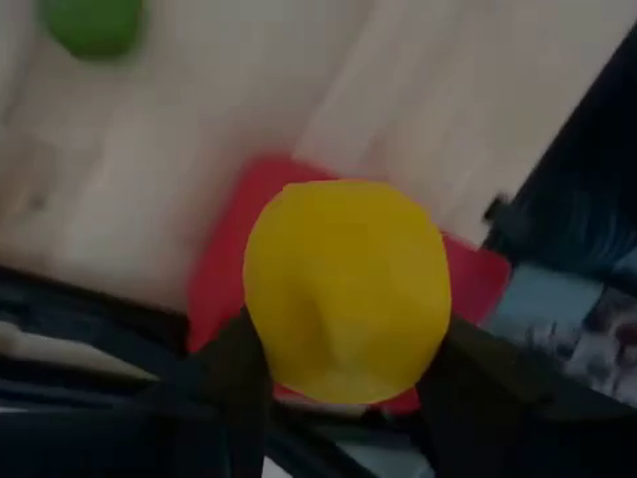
In this image, the depth of the yellow fruit at pixel (347, 292) is roughly 8 centimeters.
From the camera's viewpoint, the farther of the spot at pixel (20, 243) and the spot at pixel (437, 405) is the spot at pixel (20, 243).
Between the spot at pixel (81, 154) and the spot at pixel (312, 72), the lens is nearest to the spot at pixel (81, 154).
The distance from the camera to the spot at pixel (223, 201) is 26 centimeters.
In this image, the depth of the spot at pixel (31, 315) is roughly 22 centimeters.
